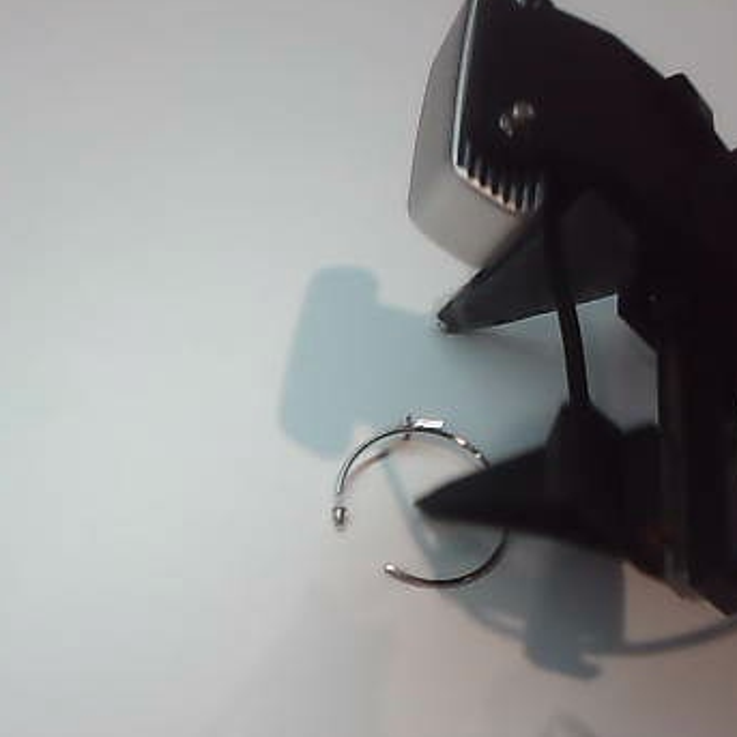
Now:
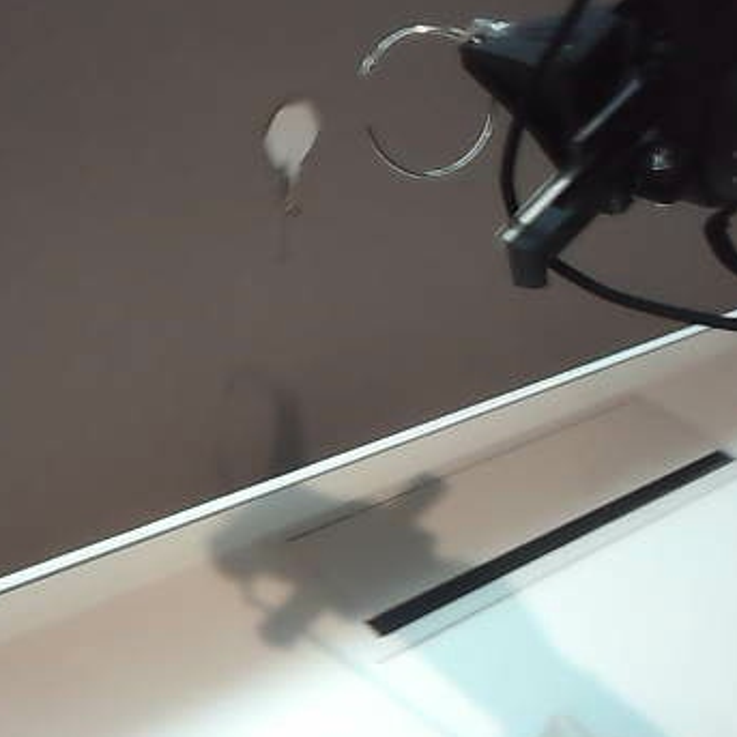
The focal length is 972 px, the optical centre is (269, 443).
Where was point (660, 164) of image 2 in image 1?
moved
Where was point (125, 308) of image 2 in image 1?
out of view
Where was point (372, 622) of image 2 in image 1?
out of view
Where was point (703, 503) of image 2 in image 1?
out of view
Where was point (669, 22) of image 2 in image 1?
moved
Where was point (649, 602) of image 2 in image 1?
out of view
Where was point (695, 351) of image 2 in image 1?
out of view
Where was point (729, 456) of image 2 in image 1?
out of view
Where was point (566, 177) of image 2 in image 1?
moved
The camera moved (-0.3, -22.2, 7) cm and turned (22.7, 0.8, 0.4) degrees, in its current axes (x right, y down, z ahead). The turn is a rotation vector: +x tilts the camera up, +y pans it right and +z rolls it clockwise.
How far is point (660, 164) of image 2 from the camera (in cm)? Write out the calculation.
Match in image 1: it moved, so can't triangulate
Estimated depth ≈ 30.7 cm
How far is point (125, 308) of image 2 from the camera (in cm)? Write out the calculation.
Match in image 1: out of view, so can't triangulate
Estimated depth ≈ 48.4 cm
